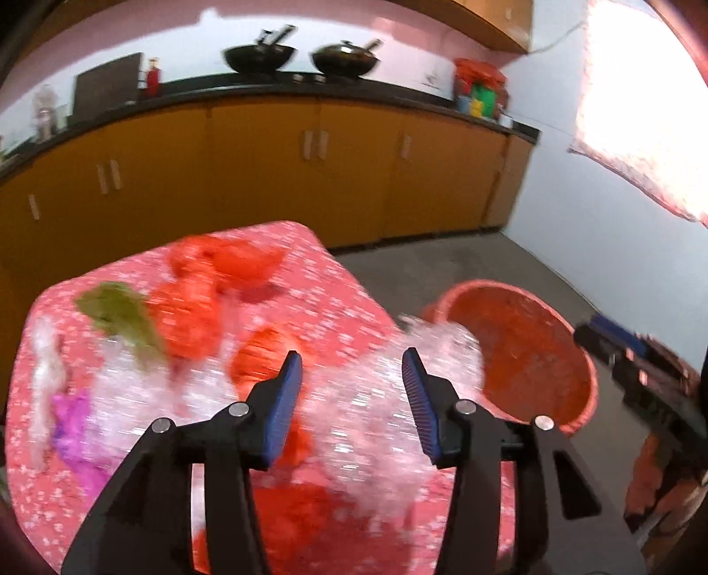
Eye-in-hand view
- Between the surface at (540, 462) and the surface at (303, 430), what's the distance?
- About 14.2 cm
- Which is at less depth: the surface at (217, 311) or the surface at (509, 166)?
- The surface at (217, 311)
- Which is nearest the camera out of the surface at (256, 260) and the surface at (540, 462)?
- The surface at (540, 462)
